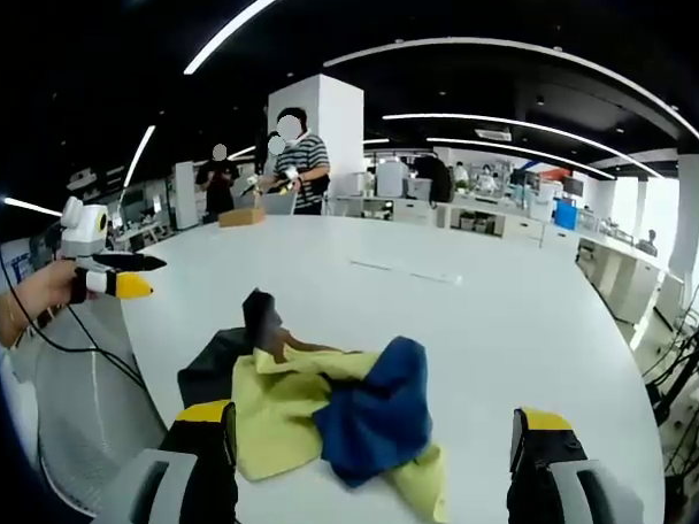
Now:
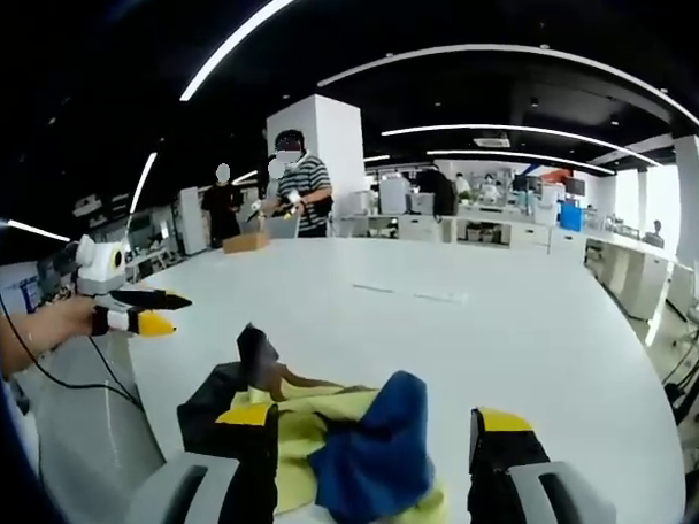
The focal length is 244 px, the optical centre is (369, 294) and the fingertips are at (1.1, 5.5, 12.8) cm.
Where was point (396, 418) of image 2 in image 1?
[397, 378]
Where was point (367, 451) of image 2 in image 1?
[370, 407]
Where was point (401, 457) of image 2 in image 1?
[402, 413]
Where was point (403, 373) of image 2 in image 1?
[403, 338]
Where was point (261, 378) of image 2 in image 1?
[267, 342]
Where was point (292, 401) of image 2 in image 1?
[297, 362]
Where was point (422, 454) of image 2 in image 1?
[422, 410]
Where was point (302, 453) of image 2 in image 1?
[307, 411]
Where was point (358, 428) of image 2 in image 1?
[361, 386]
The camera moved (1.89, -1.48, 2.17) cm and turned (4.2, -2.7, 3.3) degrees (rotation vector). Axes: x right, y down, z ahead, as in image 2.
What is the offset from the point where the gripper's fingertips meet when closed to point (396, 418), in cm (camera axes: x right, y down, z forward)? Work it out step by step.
Match in image 1: (397, 378)
Lens distortion: too large to triangulate
Depth by eye: about 18.9 cm
Right of the camera: about 2.3 cm
Down from the camera: about 10.7 cm
Offset = (right, down, depth) - fingertips = (2.3, 10.7, 18.9) - (1.1, 5.5, 12.8) = (1.2, 5.2, 6.1) cm
Would the fingertips close on that exact spot? no
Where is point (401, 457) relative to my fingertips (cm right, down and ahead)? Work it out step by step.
Match in image 1: (402, 413)
Lens distortion: too large to triangulate
Depth by eye: about 15.6 cm
Right of the camera: about 2.5 cm
Down from the camera: about 12.6 cm
Offset = (right, down, depth) - fingertips = (2.5, 12.6, 15.6) - (1.1, 5.5, 12.8) = (1.4, 7.1, 2.8) cm
Would the fingertips close on that exact spot? no
